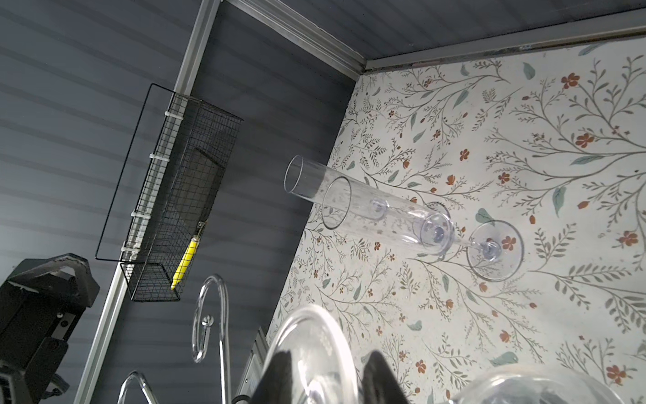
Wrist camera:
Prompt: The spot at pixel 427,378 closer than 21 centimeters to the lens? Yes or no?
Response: No

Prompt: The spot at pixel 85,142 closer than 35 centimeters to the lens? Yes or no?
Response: No

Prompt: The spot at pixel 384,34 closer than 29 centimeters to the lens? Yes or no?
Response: No

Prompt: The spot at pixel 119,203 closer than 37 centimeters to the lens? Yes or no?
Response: No

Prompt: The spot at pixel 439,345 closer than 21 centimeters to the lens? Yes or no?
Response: No

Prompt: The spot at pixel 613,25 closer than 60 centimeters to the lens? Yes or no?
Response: Yes

